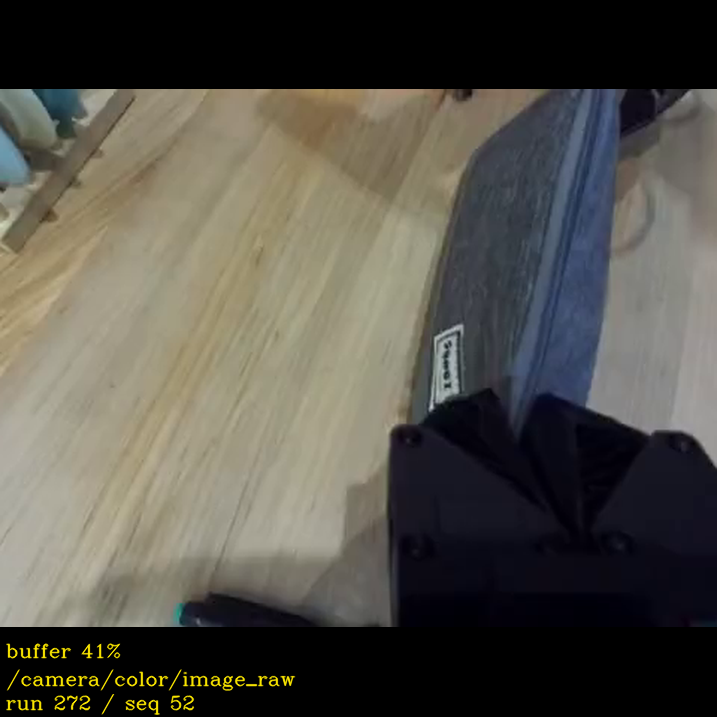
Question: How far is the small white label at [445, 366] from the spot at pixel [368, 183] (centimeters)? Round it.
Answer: about 15 centimetres

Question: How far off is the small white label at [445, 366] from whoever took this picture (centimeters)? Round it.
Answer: about 23 centimetres

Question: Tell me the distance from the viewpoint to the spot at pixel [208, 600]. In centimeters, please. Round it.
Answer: about 23 centimetres

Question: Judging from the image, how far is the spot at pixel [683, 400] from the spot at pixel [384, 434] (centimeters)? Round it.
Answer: about 16 centimetres

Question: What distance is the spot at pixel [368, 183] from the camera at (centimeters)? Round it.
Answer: about 33 centimetres

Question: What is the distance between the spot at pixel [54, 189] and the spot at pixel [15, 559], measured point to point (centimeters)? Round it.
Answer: about 19 centimetres

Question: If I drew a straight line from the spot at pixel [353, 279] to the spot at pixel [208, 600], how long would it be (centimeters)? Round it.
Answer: about 17 centimetres

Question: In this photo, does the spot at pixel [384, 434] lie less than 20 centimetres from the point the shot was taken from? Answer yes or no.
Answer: no

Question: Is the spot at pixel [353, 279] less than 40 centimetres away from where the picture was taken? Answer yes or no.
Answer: yes

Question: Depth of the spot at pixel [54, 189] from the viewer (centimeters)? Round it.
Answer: about 31 centimetres

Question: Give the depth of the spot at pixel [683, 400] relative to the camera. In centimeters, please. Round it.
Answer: about 28 centimetres

